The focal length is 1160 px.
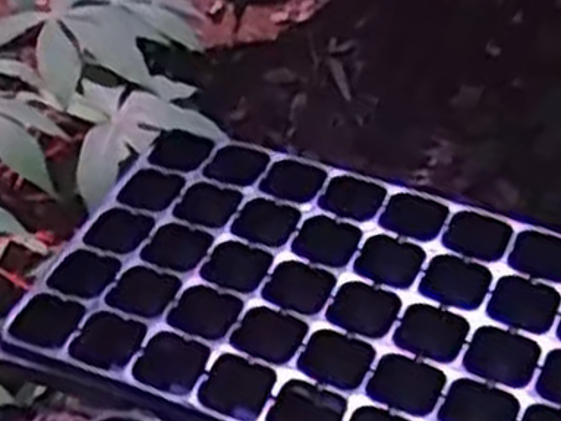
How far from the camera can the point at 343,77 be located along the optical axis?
2.107 metres

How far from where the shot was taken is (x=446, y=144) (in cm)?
196.8

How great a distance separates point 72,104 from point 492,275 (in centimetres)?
54.3

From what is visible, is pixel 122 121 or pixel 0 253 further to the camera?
pixel 122 121

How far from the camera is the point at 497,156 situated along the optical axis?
1954 mm

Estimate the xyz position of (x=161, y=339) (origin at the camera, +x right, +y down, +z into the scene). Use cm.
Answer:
(-8.5, 9.2, 82.9)

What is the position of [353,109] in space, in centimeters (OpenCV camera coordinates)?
(12.8, -17.6, 204.5)

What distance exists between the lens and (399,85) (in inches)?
82.63

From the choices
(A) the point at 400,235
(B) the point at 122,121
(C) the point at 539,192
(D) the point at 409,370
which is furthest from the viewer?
(C) the point at 539,192

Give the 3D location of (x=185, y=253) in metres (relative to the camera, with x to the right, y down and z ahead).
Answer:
(-0.073, 0.033, 0.890)

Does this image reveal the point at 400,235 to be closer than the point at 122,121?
Yes

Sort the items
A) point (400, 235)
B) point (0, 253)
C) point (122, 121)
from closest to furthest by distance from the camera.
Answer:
1. point (400, 235)
2. point (0, 253)
3. point (122, 121)

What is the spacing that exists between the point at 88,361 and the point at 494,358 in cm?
28.5

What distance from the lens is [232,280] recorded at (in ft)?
2.850

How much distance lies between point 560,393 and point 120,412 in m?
0.299

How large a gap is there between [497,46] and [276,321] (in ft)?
4.853

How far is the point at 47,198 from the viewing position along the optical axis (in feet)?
3.590

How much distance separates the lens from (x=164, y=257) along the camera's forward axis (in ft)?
2.902

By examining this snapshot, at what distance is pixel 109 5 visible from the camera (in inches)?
51.98

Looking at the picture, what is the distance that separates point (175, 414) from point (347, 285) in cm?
16.3

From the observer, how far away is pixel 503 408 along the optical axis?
2.548 feet

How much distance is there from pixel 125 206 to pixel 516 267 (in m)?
0.310
